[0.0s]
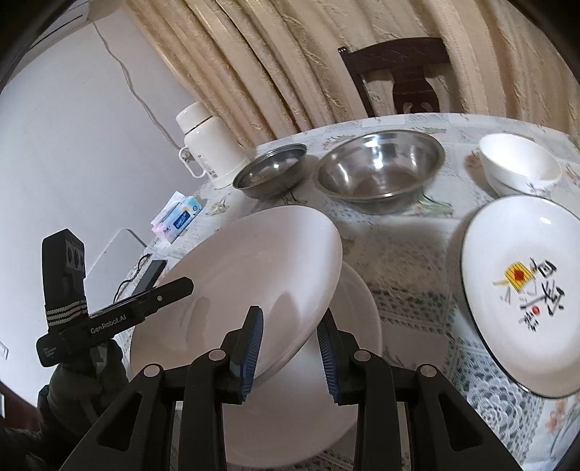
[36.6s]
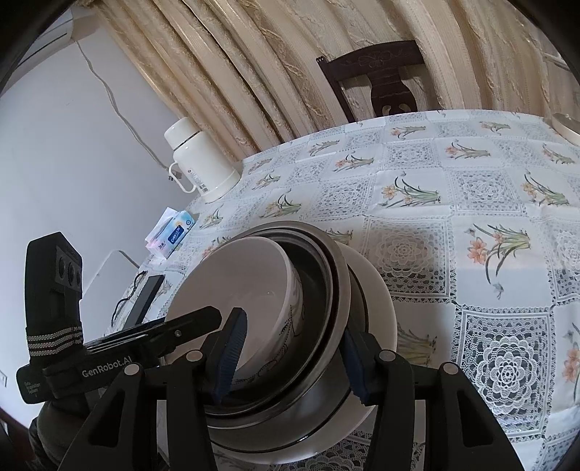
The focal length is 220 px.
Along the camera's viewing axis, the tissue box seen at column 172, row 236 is 18.9 inches out.
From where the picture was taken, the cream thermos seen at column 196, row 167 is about 19.9 inches away.
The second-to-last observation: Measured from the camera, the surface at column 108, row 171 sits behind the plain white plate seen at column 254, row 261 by 21.0 inches.
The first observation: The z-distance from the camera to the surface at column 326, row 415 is 4.6 inches.
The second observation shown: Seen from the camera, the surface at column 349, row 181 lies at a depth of 12.6 inches.
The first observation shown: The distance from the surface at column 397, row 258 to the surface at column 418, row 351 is 3.5 inches.
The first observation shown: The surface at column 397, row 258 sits 7.5 inches from the camera.
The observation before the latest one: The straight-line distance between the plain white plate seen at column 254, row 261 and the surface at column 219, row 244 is 1.9 inches.
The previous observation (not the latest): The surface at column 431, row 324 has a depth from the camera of 5.4 inches.
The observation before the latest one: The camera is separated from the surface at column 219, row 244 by 8.5 inches.
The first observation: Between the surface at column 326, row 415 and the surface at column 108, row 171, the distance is 46.4 inches.
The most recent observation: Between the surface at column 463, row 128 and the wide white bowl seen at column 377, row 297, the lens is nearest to the wide white bowl seen at column 377, row 297.
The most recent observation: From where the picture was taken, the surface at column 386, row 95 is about 21.9 inches away.
